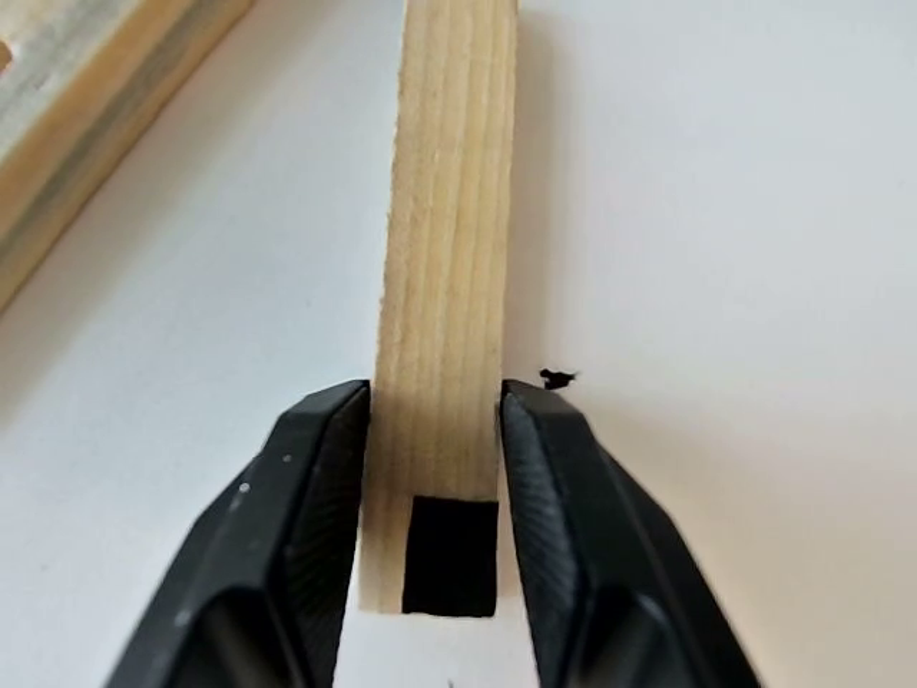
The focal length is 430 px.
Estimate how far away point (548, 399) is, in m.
0.083
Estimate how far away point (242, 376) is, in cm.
11.1
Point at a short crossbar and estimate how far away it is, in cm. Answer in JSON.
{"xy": [444, 215], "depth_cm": 10.2}
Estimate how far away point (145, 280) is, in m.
0.116
